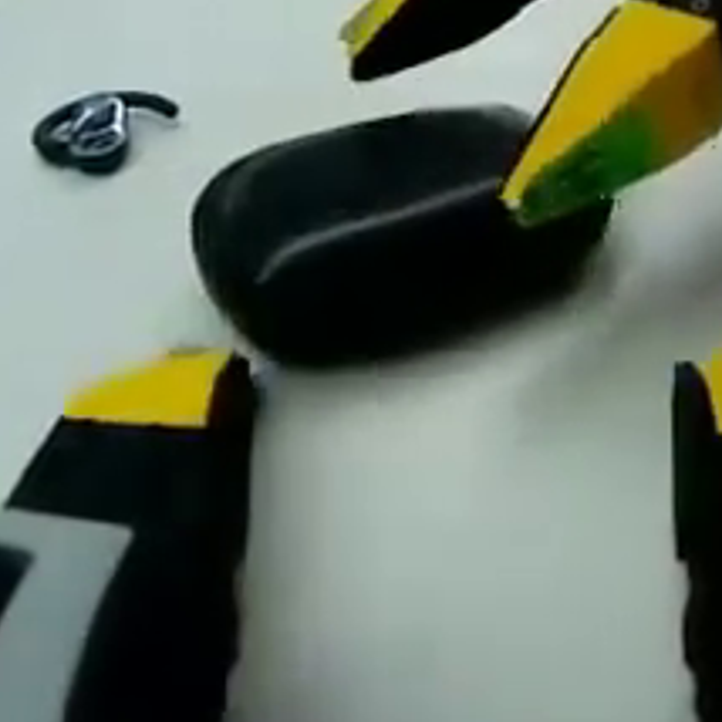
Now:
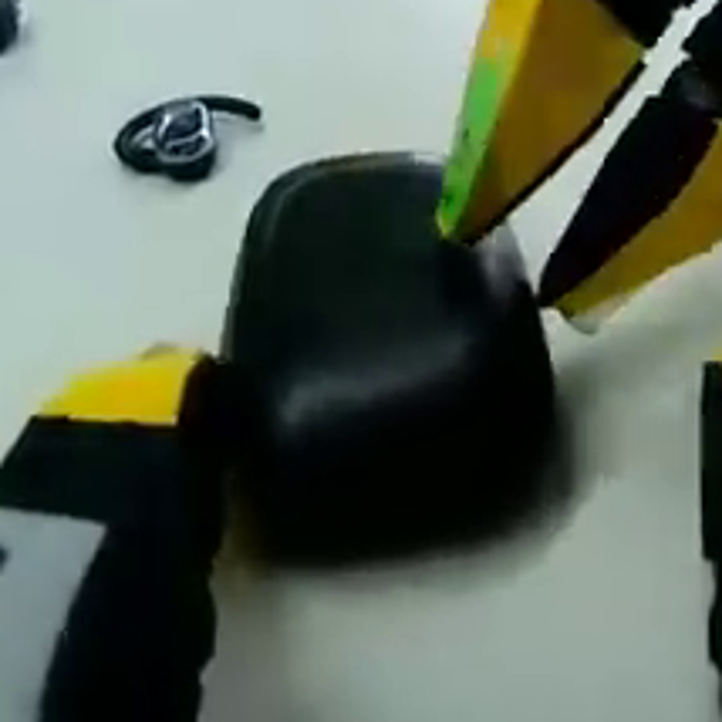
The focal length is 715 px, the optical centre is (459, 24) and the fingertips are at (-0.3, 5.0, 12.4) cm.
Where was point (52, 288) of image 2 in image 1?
out of view
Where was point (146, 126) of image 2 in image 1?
[65, 119]
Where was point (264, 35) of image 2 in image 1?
[217, 32]
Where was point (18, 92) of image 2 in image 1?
out of view
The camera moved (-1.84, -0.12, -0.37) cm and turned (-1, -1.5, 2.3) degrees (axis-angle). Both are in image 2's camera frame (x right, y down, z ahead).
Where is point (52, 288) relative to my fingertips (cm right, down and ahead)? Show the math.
In image 1: out of view, so can't triangulate
Estimated depth ≈ 14.5 cm
Right of the camera ≈ -9.9 cm
Down from the camera ≈ 6.4 cm
Offset = (right, down, depth) - fingertips = (-9.9, 6.4, 14.5) - (-0.3, 5.0, 12.4) = (-9.6, 1.4, 2.1) cm
If I closed now, would that point be between the fingertips? no
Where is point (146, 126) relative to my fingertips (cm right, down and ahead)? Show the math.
In image 1: (65, 119)
Lens distortion: too large to triangulate
Estimated depth ≈ 21.1 cm
Right of the camera ≈ -10.0 cm
Down from the camera ≈ 3.2 cm
Offset = (right, down, depth) - fingertips = (-10.0, 3.2, 21.1) - (-0.3, 5.0, 12.4) = (-9.7, -1.8, 8.7) cm
If I closed now, would that point be between the fingertips? no
